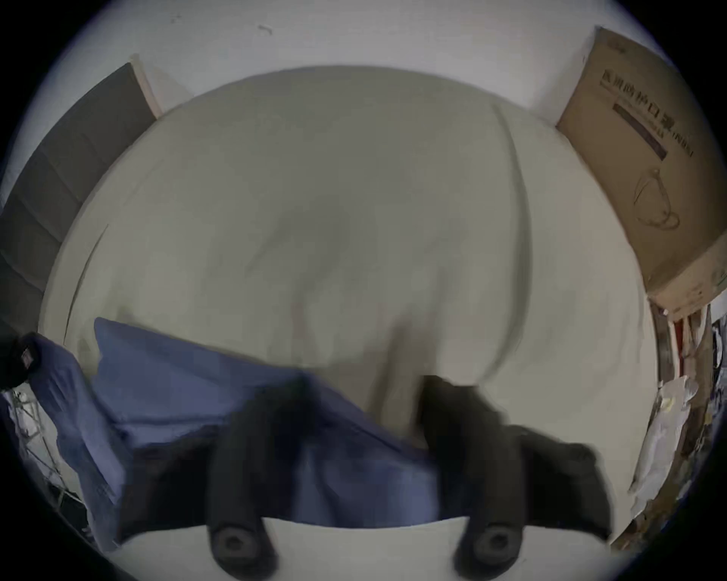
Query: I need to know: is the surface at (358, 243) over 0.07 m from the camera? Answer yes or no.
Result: Yes.
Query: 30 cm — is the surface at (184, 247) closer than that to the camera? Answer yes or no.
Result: Yes.
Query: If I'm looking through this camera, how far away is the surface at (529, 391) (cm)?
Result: 10.5 cm.
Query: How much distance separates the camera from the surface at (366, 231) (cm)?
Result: 14.4 cm.
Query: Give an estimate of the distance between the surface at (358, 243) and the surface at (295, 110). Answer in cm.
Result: 26.1 cm.
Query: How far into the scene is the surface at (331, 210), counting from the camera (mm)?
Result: 150 mm.
